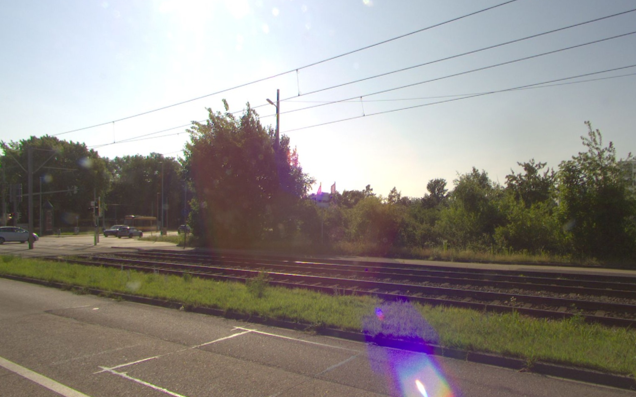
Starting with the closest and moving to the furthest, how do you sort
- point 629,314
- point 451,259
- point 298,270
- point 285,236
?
point 629,314 → point 298,270 → point 451,259 → point 285,236

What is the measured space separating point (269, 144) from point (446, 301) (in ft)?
79.9

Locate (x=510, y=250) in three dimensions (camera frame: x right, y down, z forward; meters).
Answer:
(9.64, 2.47, 20.06)

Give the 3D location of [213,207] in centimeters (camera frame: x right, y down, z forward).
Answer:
(-823, 75, 3332)

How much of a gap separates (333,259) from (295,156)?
13.5 m

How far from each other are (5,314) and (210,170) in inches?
991

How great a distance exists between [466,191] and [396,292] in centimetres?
1551

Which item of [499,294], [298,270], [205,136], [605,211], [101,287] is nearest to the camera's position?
[499,294]

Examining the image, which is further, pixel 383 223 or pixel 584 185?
pixel 383 223

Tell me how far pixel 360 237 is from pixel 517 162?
66.7ft

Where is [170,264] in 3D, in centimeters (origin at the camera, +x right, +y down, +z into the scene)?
(-629, 272, 1795)

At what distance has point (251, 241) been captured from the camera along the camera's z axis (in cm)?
3226

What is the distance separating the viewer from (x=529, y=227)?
66.1 feet

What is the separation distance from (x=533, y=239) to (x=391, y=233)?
25.4ft

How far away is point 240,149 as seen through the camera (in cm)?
3028

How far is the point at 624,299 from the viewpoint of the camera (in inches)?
356

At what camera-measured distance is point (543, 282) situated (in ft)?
38.4

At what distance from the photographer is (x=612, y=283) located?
11.4 m

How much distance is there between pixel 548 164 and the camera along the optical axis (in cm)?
3641

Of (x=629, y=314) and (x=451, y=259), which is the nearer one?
(x=629, y=314)

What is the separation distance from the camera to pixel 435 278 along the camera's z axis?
12.3m

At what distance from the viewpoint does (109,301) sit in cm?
893

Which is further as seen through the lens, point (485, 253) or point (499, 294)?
point (485, 253)
